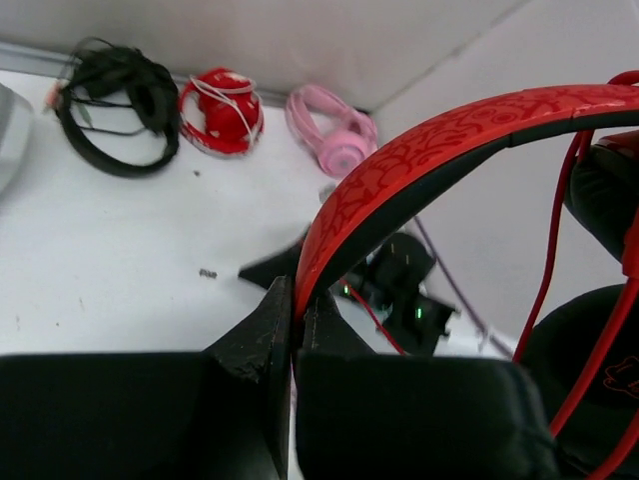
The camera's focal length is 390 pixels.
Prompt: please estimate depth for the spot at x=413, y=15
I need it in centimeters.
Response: 71 centimetres

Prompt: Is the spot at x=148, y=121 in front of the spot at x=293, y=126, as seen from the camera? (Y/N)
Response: Y

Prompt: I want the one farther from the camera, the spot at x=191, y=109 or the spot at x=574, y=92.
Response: the spot at x=191, y=109

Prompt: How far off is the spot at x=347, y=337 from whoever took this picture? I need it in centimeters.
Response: 9 centimetres

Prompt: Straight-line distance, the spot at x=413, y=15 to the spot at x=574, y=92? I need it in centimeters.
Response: 73 centimetres

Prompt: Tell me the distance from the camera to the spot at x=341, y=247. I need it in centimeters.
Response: 11 centimetres

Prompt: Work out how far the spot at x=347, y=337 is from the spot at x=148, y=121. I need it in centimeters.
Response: 60 centimetres

